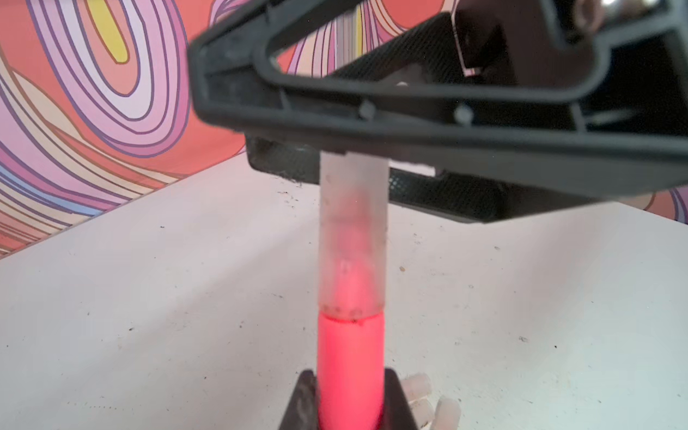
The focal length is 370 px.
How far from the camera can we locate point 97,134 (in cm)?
51.1

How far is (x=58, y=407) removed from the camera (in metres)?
0.307

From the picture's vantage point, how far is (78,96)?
0.478m

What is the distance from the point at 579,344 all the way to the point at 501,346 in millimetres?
71

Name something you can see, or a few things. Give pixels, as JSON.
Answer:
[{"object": "hot pink pen", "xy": [348, 355]}, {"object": "translucent pen cap", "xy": [351, 239]}]

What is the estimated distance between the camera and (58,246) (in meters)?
0.464

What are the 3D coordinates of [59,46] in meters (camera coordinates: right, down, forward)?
(-0.358, -0.198, 0.442)

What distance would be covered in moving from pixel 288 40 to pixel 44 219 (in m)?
0.588

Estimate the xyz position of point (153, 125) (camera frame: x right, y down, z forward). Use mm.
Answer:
(-299, -132, 563)

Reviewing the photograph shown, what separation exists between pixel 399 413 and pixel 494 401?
0.909 feet

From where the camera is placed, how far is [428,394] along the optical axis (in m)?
0.309

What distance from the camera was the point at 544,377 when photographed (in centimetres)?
31.8

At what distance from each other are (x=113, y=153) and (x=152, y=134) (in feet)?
0.205

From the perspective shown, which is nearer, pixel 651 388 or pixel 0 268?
pixel 651 388

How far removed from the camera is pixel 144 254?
0.453m

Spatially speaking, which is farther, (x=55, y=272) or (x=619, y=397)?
(x=55, y=272)

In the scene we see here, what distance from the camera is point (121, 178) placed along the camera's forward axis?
1.821 ft
